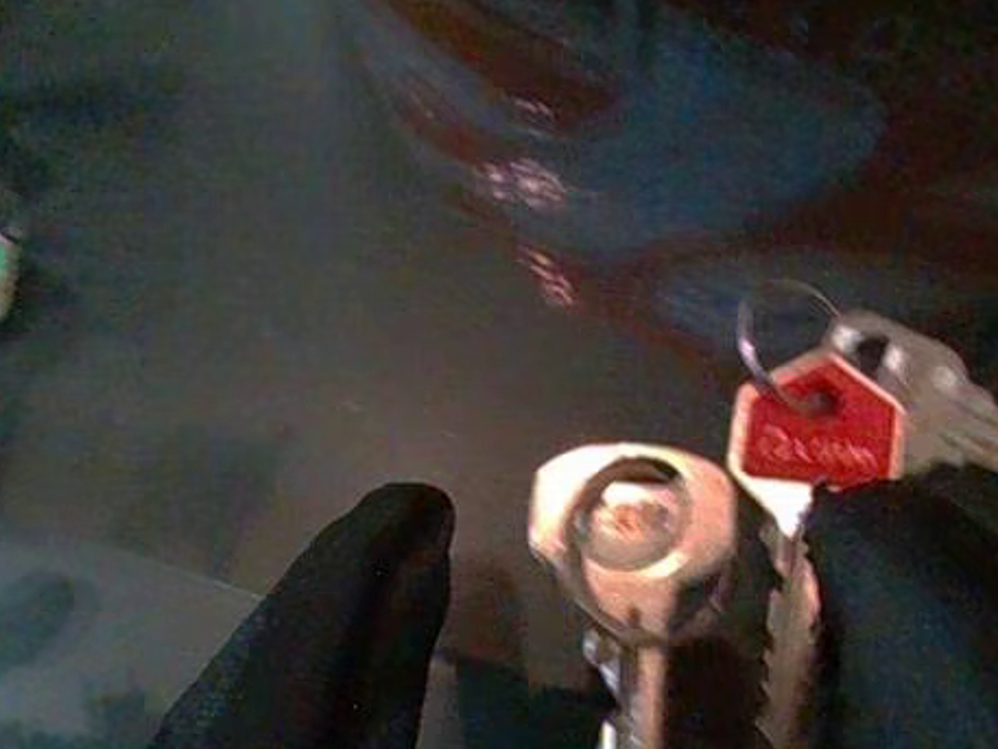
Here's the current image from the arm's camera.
(1) Does the red key at pixel column 841, row 442 surpass 1.9in in width? (yes/no)
Solution: No
(2) Could you estimate how far the red key at pixel column 841, row 442 is from the camera? Round it.
Solution: Roughly 4in
